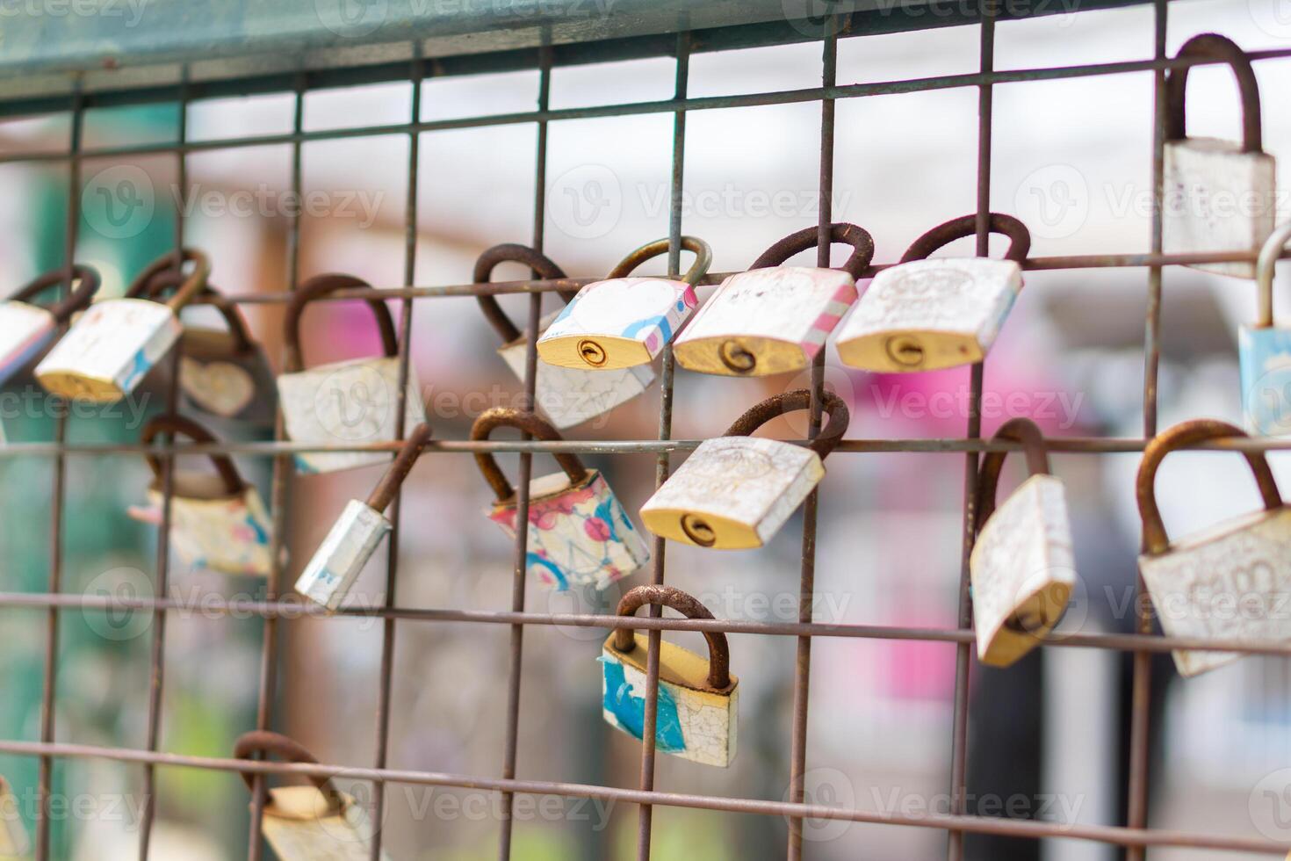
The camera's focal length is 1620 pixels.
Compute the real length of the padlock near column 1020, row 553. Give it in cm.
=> 5.7
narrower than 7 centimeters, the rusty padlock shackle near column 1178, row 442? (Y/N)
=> Y
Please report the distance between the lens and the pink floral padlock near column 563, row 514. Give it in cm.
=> 46.3
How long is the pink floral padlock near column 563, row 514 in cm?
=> 6.1
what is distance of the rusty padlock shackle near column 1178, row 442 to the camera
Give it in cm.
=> 40.3
